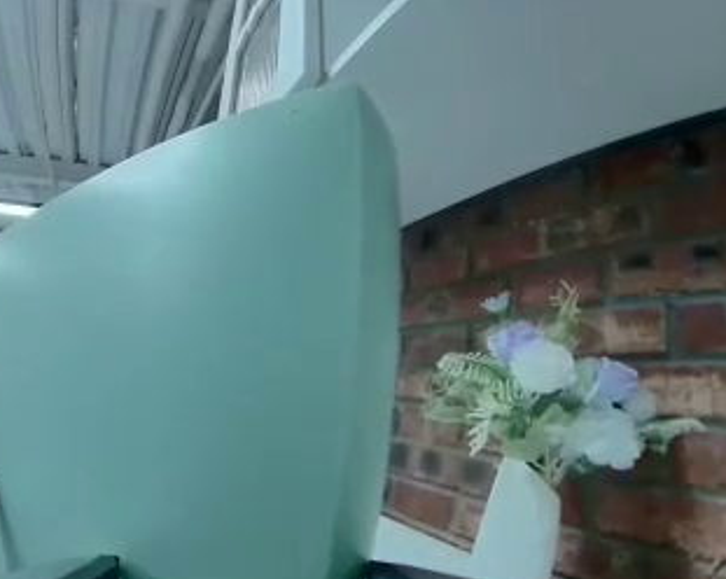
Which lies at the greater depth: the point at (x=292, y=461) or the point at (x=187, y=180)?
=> The point at (x=187, y=180).
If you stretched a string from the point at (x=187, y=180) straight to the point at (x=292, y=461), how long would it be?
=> 3.4 inches.
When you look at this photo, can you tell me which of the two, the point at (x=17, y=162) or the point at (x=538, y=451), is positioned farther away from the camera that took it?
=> The point at (x=17, y=162).
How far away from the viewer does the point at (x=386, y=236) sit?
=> 4.0 inches.
